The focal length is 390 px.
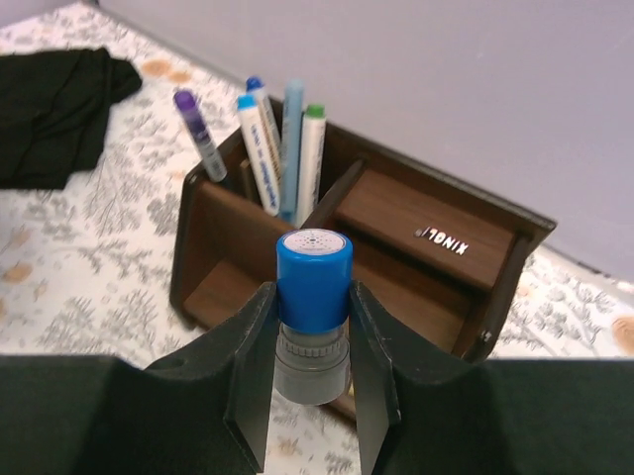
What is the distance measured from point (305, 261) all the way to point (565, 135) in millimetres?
322

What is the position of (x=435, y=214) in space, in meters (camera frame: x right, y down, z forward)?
(0.068, -0.016, 0.223)

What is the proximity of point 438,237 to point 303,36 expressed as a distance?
0.324 metres

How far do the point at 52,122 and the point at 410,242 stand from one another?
409mm

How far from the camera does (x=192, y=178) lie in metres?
0.225

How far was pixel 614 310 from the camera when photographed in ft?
1.127

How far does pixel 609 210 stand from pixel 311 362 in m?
0.349

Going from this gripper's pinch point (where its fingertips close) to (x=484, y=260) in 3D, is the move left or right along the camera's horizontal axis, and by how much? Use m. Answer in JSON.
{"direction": "right", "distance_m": 0.091}

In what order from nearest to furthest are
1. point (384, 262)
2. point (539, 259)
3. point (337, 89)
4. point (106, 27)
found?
point (384, 262), point (539, 259), point (337, 89), point (106, 27)

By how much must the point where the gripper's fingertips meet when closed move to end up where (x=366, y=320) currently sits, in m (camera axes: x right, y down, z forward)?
(0.014, 0.002, -0.046)

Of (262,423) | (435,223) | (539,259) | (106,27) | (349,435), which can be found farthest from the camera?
(106,27)

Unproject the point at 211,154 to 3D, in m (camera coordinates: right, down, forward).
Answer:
(-0.057, -0.047, 0.211)

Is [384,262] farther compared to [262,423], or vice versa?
[384,262]

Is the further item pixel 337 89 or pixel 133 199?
pixel 337 89

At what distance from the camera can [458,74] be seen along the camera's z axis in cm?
36.0

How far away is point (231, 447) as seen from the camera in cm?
6.6

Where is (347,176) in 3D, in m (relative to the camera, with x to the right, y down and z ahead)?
(0.018, -0.039, 0.231)

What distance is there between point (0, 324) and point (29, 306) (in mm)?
22

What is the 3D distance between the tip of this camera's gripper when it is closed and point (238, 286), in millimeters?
144

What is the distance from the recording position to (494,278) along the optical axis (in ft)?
0.664

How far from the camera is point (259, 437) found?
3.39 inches

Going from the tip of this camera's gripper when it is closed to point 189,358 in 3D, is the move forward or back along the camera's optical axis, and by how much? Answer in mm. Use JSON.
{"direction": "back", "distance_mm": 72}

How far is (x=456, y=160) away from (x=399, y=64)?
115mm

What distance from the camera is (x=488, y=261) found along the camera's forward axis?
0.681 feet

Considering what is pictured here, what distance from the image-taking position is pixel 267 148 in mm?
245

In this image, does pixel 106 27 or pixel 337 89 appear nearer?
pixel 337 89

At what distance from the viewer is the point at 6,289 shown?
0.320m
